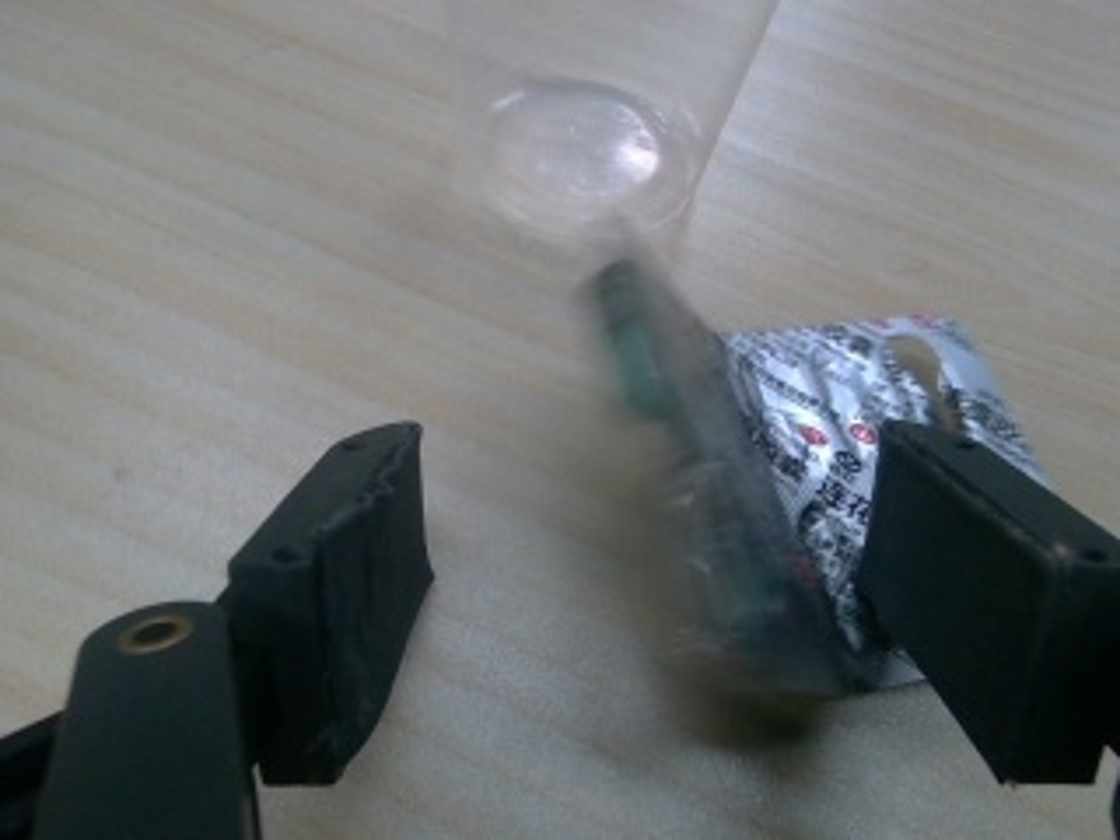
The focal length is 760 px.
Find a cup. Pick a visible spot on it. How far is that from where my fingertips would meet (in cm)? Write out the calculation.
Where the fingertips would meet: at (636, 464), depth ≈ 11.2 cm
Cup: at (600, 78), depth ≈ 16.7 cm
Forward = object depth - fingertip depth = 16.7 - 11.2 = 5.5 cm
Right of the fingertips ≈ -0.4 cm
Down from the fingertips ≈ -8.2 cm
Total distance = √(forward² + right² + down²) = √(5.5² + (-0.4)² + (-8.2)²) = 9.9 cm
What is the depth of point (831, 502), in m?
0.092
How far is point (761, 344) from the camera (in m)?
0.102
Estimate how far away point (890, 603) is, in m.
0.084
